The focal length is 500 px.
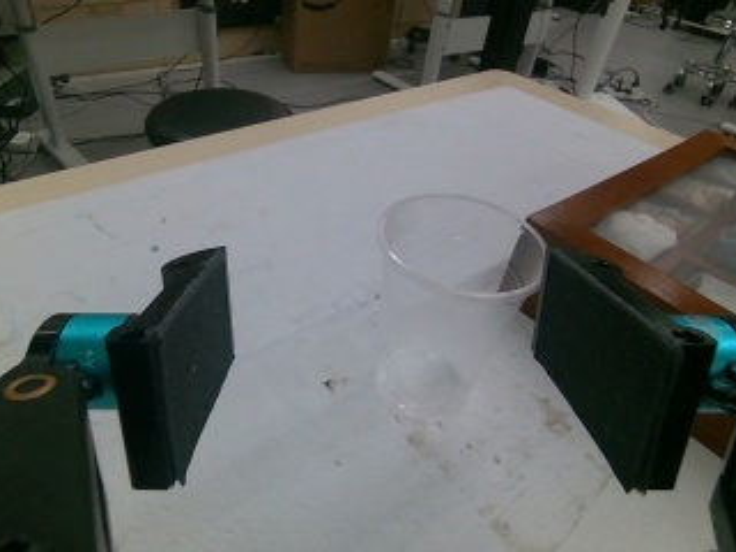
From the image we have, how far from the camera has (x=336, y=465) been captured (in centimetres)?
22.4

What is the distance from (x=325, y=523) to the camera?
20.4cm

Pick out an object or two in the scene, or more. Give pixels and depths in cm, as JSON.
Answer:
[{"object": "cup", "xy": [456, 304], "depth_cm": 18.9}, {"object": "box", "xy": [702, 217], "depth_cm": 33.8}]

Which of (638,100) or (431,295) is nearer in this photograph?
(431,295)

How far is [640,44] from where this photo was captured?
11.763 feet

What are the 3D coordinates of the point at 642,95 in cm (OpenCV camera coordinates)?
(148.1, -97.7, 276.7)

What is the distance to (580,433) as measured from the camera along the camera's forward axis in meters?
0.26

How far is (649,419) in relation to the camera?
0.251ft

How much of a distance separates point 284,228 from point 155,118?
30.70 inches

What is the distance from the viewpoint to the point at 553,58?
3006mm

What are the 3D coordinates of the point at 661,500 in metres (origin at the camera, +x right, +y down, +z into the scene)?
(0.133, 0.102, 0.233)

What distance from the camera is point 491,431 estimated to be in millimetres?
250

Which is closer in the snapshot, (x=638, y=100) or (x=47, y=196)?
(x=47, y=196)

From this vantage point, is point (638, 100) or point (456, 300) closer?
point (456, 300)

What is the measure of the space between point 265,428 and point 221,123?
888 millimetres

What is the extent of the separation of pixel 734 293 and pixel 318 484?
240 millimetres

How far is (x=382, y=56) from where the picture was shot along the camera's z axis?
263.7 centimetres

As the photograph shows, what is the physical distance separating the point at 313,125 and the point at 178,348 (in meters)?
0.46
